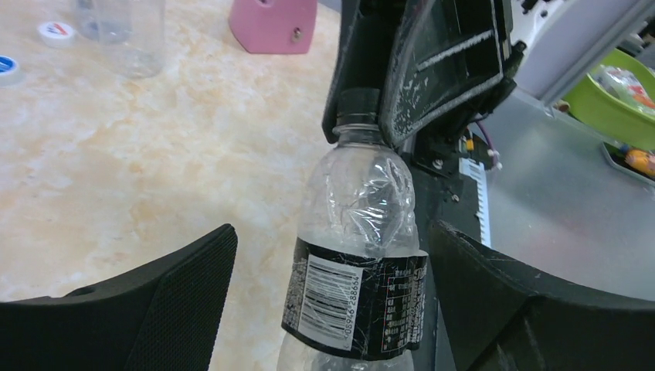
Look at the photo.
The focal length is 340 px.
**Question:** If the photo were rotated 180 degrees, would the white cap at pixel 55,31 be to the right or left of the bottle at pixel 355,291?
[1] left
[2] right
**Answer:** [2] right

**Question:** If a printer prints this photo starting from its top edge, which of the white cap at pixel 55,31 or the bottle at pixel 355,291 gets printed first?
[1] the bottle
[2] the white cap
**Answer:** [2] the white cap

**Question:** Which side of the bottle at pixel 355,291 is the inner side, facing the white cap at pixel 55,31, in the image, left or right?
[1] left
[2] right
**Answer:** [1] left

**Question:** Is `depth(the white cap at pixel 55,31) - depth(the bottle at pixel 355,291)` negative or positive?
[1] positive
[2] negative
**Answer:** [1] positive

